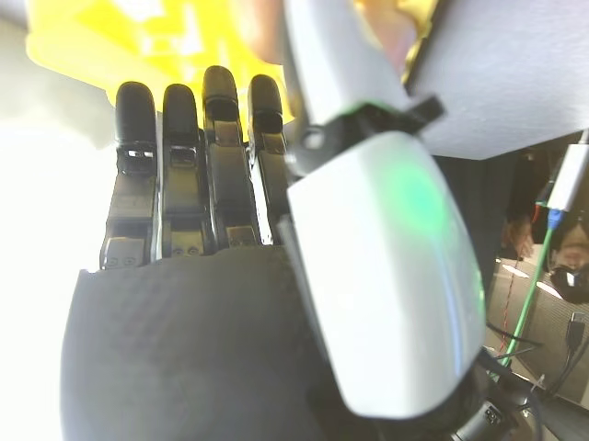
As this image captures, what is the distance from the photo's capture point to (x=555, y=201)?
13.33 inches

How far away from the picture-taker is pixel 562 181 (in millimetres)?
334

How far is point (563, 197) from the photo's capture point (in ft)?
1.09
